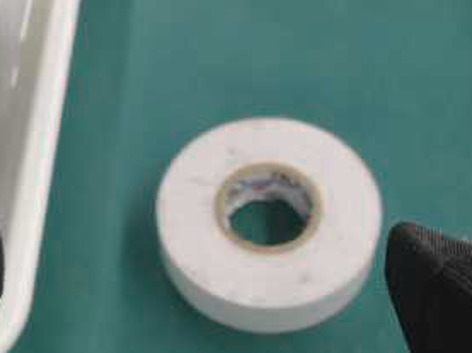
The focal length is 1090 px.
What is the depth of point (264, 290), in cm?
35.4
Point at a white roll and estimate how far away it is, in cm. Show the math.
Pixel: (256, 289)
Edges: (157, 225), (380, 225)
Apparent size = 380 - 157 = 223 px
Physical size ≈ 7.5 cm
Depth = focal length × physical size / apparent size = 1090 × 7.5 / 223 = 36.7 cm
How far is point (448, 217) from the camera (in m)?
0.389
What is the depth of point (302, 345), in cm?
36.4
